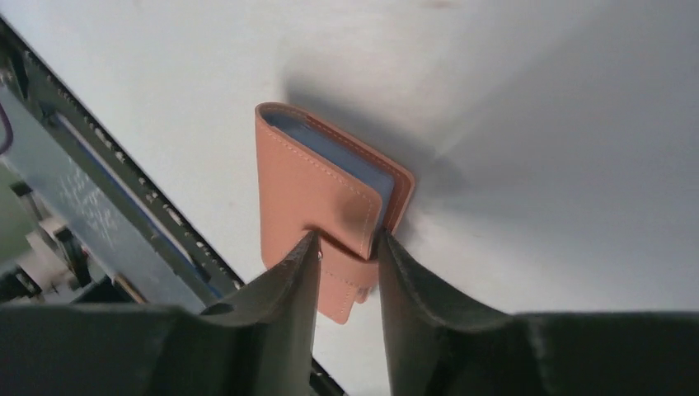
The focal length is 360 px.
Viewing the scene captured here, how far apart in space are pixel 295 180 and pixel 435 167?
0.059 metres

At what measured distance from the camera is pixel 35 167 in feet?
1.848

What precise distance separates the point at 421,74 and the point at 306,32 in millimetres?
51

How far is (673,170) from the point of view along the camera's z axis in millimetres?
96

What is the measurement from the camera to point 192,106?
0.216m

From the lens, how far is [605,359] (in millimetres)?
30

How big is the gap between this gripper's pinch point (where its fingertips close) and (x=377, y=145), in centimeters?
4.1

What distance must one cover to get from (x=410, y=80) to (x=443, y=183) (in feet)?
0.139

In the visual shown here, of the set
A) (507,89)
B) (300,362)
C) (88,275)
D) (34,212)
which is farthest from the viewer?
(88,275)

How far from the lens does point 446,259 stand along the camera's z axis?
0.164m

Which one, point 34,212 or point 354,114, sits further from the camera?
point 34,212

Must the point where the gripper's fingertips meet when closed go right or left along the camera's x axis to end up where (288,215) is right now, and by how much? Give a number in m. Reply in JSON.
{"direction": "left", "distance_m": 0.029}

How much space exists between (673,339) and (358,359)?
10.61 inches

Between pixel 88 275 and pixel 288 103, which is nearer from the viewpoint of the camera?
pixel 288 103

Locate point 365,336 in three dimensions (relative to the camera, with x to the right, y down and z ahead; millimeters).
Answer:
(9, 96, 248)

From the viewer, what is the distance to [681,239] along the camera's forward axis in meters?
0.104

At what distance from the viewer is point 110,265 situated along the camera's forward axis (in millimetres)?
645

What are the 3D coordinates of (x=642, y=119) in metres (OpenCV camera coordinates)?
(0.078, -0.021, 0.094)

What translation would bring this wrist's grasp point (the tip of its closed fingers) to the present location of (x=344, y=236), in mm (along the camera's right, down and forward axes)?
(-2, 0, 5)

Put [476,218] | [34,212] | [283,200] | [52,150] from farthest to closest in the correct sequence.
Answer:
[34,212]
[52,150]
[283,200]
[476,218]

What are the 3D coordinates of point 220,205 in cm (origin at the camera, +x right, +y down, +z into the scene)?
(-10.0, 0.6, 26.8)

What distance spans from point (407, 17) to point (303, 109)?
0.215 ft

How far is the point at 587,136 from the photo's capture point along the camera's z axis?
4.10 inches

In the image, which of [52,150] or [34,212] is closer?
[52,150]

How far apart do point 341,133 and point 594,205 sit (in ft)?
0.312

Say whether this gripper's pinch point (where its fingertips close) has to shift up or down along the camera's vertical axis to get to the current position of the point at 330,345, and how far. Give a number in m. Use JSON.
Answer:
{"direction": "down", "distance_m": 0.104}

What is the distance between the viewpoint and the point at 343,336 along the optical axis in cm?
26.8
